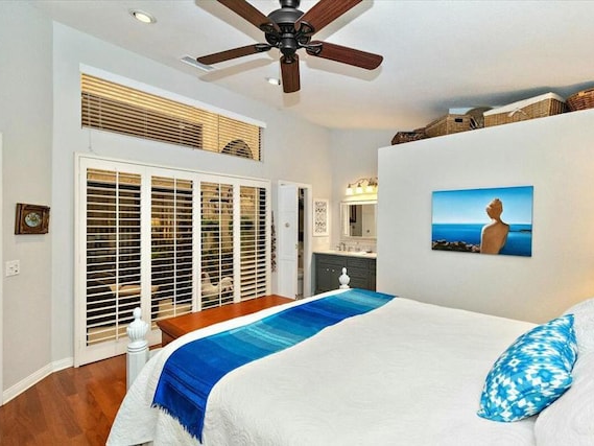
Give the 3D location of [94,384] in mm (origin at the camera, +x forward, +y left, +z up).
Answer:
(2720, 1689, -1349)

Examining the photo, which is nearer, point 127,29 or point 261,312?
point 261,312

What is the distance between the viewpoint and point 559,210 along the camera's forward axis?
9.68 ft

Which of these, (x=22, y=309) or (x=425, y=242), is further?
(x=425, y=242)

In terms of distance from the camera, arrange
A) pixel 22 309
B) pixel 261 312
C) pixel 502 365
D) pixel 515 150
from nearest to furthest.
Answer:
1. pixel 502 365
2. pixel 261 312
3. pixel 22 309
4. pixel 515 150

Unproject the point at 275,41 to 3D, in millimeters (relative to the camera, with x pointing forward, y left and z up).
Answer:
(1994, 134, 1107)

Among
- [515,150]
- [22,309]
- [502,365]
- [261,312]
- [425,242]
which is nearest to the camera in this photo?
[502,365]

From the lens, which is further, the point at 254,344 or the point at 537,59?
the point at 537,59

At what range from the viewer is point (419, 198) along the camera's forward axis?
12.8 ft

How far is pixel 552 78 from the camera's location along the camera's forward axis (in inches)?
120

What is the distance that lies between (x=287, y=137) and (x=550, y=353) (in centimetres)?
459

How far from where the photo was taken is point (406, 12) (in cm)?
227

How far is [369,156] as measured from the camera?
5573mm

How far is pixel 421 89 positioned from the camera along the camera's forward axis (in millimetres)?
3505

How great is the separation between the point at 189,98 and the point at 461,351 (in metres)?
3.76

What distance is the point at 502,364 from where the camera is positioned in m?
1.18

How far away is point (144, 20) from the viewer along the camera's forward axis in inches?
106

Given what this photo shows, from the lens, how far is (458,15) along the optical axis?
225 cm

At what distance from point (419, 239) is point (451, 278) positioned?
56cm

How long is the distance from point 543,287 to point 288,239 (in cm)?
317

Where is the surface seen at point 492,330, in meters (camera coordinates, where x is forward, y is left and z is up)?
(1.91, -1.14, -0.63)

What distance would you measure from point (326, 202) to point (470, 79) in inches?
125

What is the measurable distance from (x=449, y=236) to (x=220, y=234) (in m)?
2.74
